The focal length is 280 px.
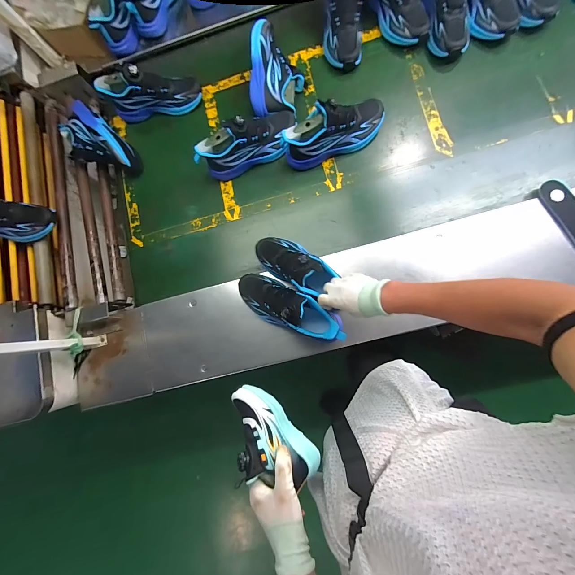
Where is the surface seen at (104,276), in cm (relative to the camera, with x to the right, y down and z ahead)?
(-55.1, -3.4, 84.2)

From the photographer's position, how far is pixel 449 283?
412 mm

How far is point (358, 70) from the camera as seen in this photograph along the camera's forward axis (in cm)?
81.2

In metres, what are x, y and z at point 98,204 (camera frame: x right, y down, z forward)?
(-0.611, -0.268, 0.903)

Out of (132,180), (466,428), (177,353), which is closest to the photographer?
(466,428)

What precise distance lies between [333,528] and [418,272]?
53.8cm

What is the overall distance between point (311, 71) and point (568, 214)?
775 millimetres

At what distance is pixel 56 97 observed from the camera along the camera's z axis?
37.22 inches

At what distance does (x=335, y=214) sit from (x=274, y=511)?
0.655 metres

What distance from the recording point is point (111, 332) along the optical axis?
0.760 m

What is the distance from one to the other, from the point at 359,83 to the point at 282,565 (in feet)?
3.517

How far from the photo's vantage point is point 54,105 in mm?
945

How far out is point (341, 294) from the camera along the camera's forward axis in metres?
0.536

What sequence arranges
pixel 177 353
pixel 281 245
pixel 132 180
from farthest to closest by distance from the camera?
pixel 132 180, pixel 177 353, pixel 281 245

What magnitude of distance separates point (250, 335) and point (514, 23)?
3.448ft

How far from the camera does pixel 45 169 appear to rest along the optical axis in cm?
92.5

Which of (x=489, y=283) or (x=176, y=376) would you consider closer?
(x=489, y=283)

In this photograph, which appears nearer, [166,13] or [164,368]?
[164,368]

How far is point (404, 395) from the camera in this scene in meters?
0.454

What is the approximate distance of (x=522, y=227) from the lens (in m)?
0.697

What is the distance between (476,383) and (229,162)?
90.0 centimetres

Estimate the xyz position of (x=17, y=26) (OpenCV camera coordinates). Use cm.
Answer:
(-80.6, -77.8, 83.3)
